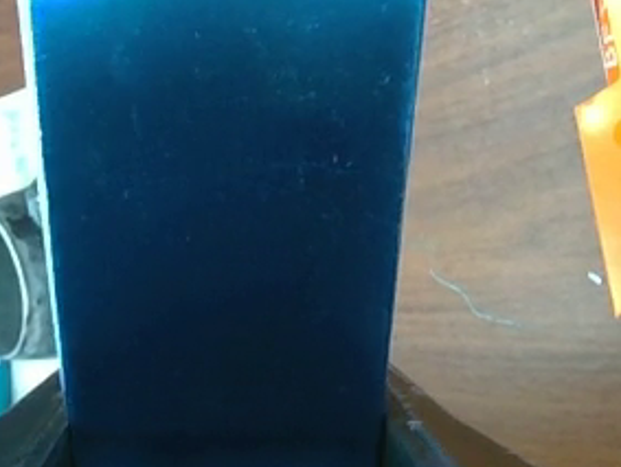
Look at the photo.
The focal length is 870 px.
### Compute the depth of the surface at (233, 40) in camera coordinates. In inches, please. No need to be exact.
3 inches

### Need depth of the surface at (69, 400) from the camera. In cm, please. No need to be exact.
10 centimetres

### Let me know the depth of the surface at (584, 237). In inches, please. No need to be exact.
12 inches

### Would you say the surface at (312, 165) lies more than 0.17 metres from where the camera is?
No

